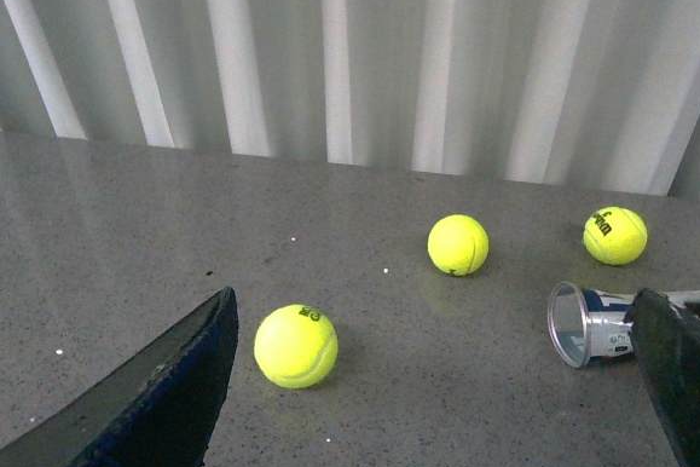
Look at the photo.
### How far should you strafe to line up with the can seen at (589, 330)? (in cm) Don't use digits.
seventeen centimetres right

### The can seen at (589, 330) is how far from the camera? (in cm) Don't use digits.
forty-one centimetres

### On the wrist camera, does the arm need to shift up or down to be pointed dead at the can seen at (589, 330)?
down

